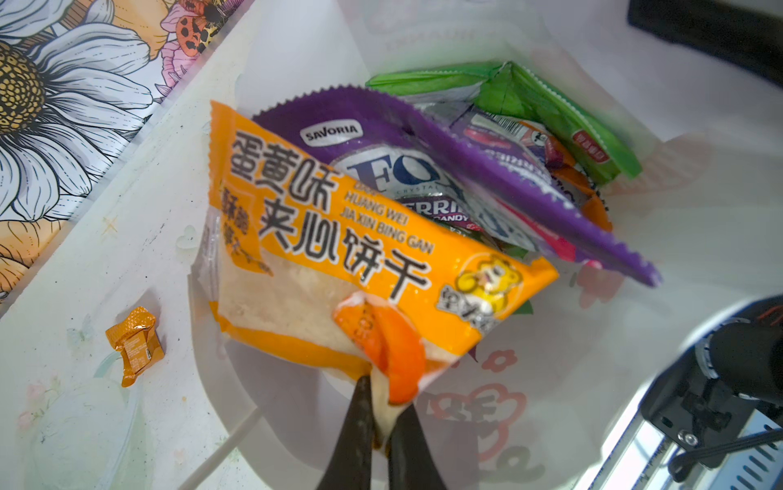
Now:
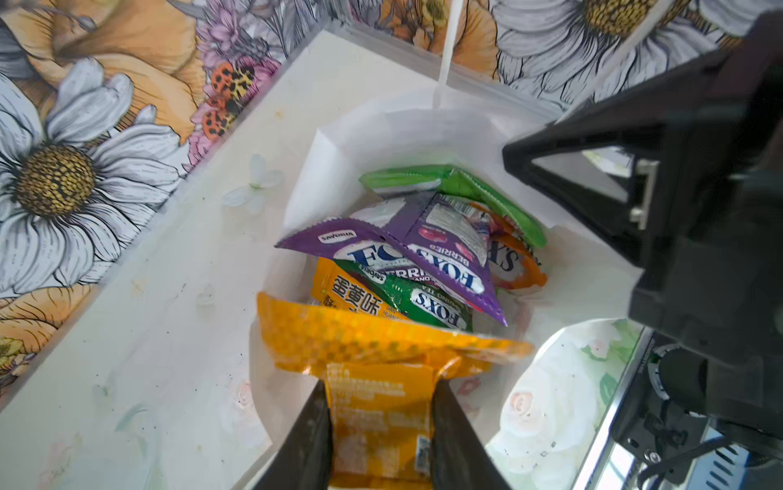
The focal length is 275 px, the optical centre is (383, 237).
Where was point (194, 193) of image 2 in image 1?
[171, 121]
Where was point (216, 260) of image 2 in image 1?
[197, 199]
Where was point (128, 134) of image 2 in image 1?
[80, 35]
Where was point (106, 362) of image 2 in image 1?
[81, 305]
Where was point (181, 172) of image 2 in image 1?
[155, 94]
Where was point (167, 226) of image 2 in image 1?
[142, 158]
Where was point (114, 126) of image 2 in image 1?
[59, 21]
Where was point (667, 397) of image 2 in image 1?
[715, 376]
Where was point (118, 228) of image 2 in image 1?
[84, 157]
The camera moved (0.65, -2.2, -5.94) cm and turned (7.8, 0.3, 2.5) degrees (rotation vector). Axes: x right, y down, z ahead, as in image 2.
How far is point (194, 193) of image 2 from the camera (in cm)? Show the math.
Match in image 1: (171, 121)
Lens distortion: small, but non-square pixels can throw off triangulation
Depth ≈ 51.9 cm
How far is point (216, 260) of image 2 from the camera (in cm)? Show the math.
Match in image 1: (197, 199)
Lens distortion: small
With the camera's turn undone = (197, 199) rotated by (-7.8, -0.3, -2.5) degrees = (196, 245)
Disparity in x = 196 - 216 = -20 px
Pixels from centre = 196 - 383 = -187 px
Depth = (focal length · move right - pixels from centre · move ahead) / disparity = (275 · 0.65 - (-187) · (-5.94)) / (-20) = (178.75 - 1110.78) / (-20) = -932.03 / (-20) = 46.6 cm
